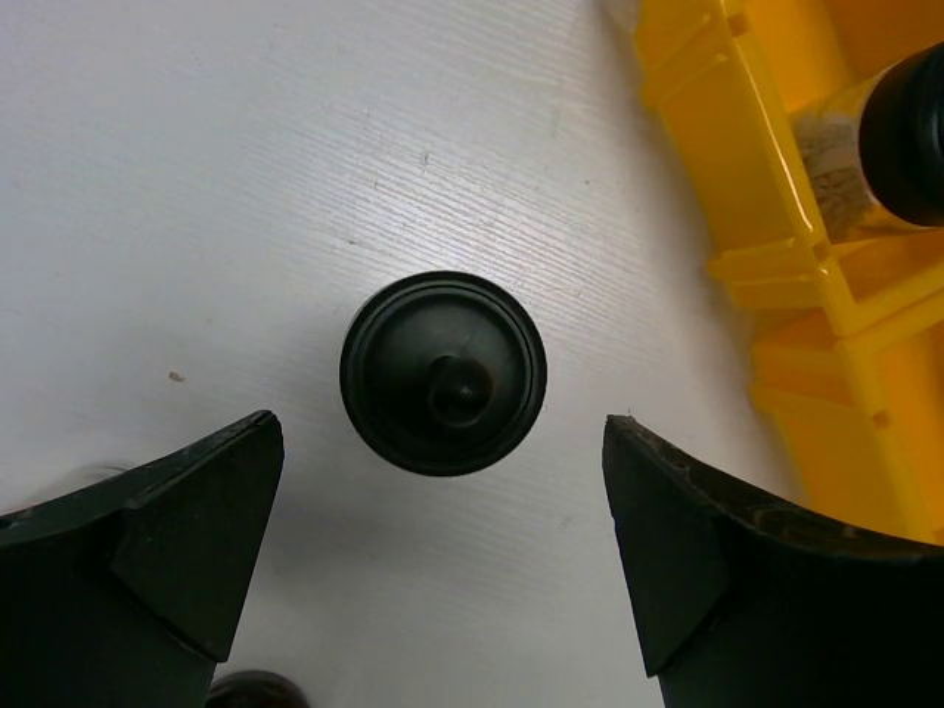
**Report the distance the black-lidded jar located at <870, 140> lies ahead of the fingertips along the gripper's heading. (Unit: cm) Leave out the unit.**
10.8

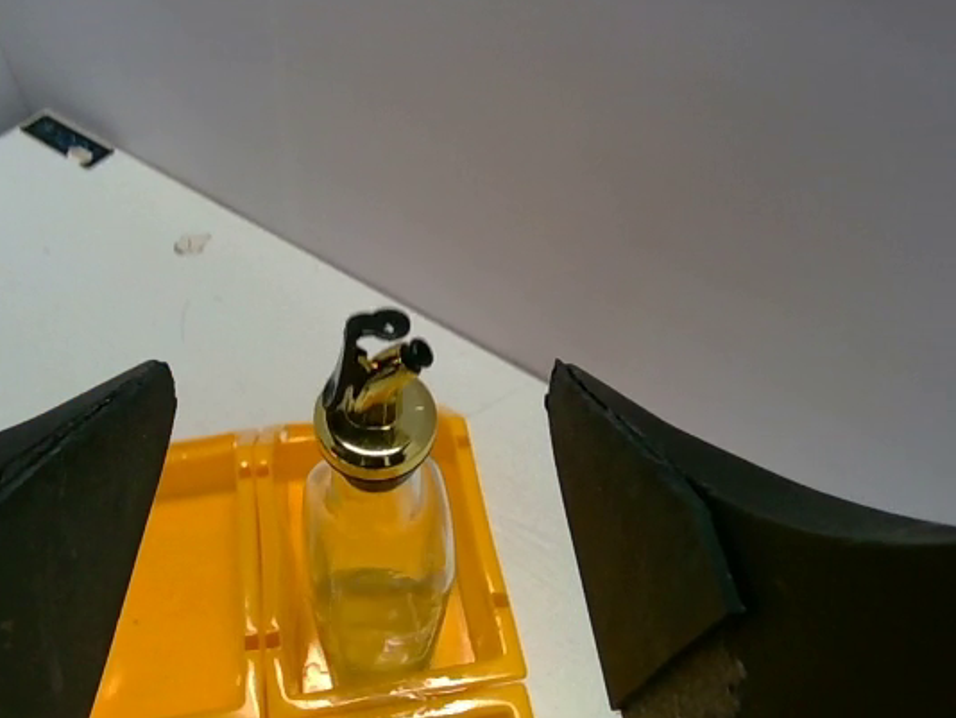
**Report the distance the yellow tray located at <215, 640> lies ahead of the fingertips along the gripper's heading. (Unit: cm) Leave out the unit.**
1.9

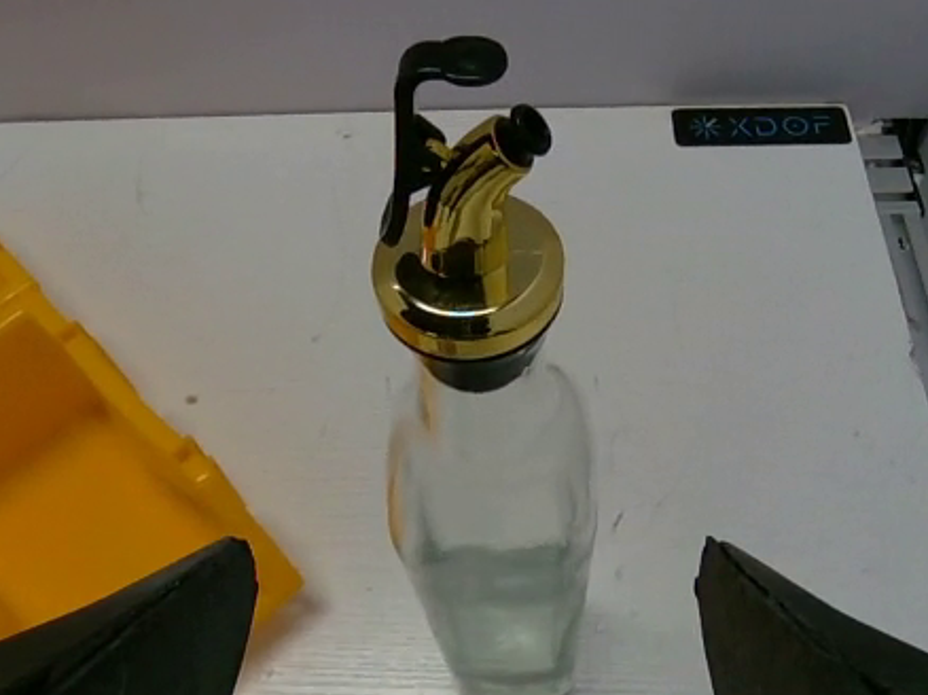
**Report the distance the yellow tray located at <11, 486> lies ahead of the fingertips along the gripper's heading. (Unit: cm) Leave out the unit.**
17.3

